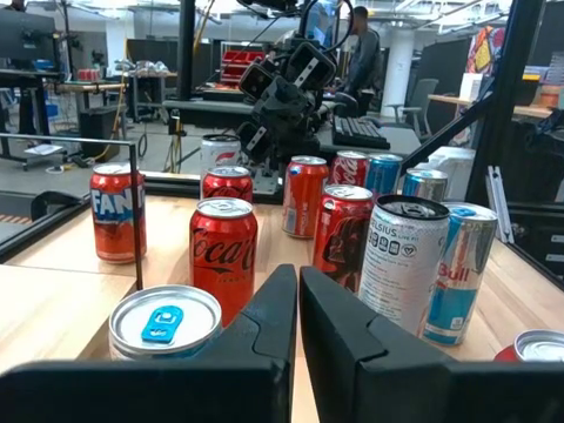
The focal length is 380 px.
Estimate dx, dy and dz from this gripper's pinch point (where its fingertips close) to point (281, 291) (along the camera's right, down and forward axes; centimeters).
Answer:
(-0.5, -0.2, -2.5)

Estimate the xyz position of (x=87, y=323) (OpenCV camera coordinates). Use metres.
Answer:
(-0.157, 0.091, 0.297)

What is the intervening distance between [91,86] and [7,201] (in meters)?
2.119

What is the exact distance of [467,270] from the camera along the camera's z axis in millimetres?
357

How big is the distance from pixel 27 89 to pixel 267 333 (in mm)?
5047

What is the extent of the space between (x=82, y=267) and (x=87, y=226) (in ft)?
0.463

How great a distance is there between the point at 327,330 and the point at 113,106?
5.586 metres

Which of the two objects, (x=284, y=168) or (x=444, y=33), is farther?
(x=444, y=33)

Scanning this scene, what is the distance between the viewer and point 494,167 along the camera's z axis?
2.393ft

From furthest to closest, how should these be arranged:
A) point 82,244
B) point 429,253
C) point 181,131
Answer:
point 181,131 > point 82,244 > point 429,253

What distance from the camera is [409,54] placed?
456.9 centimetres

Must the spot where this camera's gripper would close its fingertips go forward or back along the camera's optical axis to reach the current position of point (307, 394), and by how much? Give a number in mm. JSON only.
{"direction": "forward", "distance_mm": 197}

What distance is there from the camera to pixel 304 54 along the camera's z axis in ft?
1.798

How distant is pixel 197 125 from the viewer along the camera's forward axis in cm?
119.6

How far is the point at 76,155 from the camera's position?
14.271ft

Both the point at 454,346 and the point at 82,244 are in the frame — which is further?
the point at 82,244

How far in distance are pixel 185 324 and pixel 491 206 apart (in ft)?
2.284

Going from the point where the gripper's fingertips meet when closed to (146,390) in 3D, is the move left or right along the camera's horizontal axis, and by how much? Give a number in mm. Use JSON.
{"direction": "left", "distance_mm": 17}

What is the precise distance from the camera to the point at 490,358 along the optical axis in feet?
1.222

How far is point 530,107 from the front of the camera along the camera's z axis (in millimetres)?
2462

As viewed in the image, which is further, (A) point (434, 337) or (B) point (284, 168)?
(B) point (284, 168)

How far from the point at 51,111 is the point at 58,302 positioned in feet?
17.192

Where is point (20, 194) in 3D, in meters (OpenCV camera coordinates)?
(-2.258, -0.147, 3.152)

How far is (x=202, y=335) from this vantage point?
160 mm

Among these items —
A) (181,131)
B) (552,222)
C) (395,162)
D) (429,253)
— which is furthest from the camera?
(181,131)

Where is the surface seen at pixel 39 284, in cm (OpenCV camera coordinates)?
(-22.7, 6.9, 34.2)

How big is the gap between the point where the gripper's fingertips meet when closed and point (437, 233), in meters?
0.198
